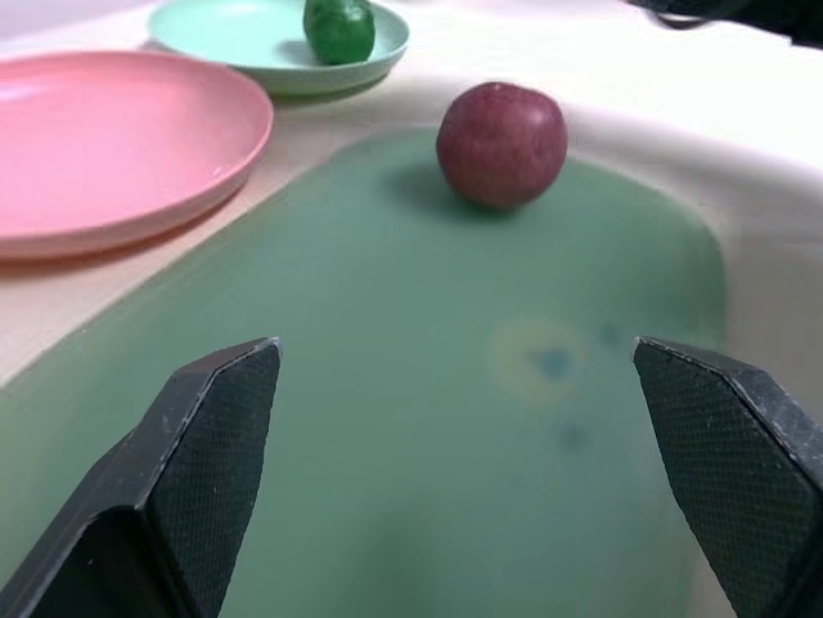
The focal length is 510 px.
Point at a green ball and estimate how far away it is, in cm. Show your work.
Location: (340, 28)
Edges: (305, 32), (374, 32)
Size in pixels = 374 - 305 = 69 px
Actual size ≈ 5.1 cm
Depth = focal length * actual size / size in pixels = 510 * 5.1 / 69 = 37.7 cm
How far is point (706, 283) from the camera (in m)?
0.227
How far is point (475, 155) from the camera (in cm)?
22.9
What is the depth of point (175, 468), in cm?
6.2
